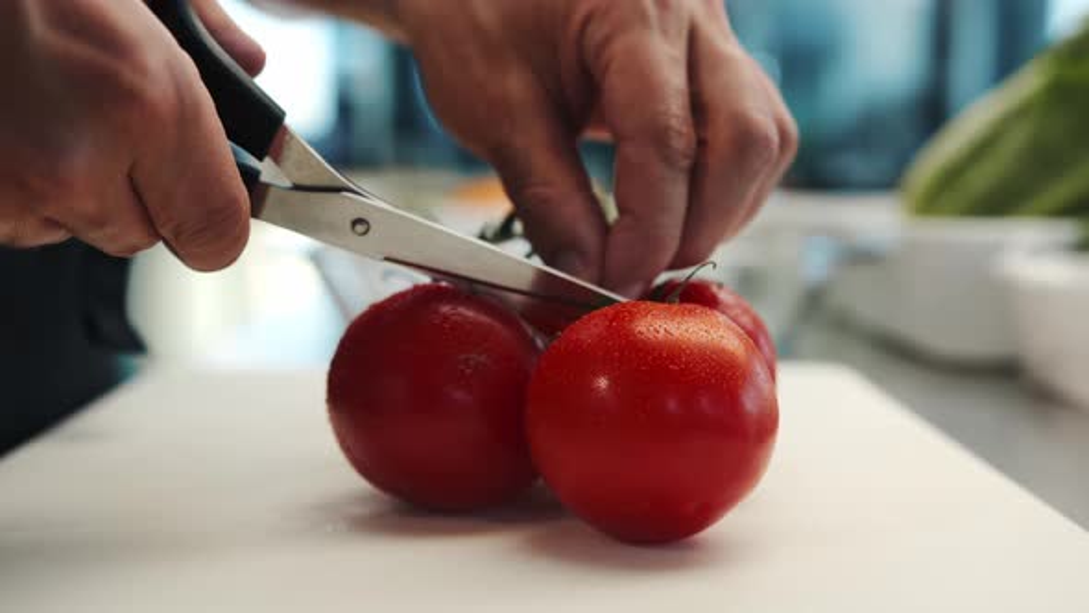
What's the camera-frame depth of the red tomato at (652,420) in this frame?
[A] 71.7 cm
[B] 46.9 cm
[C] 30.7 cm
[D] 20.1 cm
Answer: [B] 46.9 cm
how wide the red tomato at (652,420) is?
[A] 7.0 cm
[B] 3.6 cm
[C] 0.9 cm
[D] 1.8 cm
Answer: [A] 7.0 cm
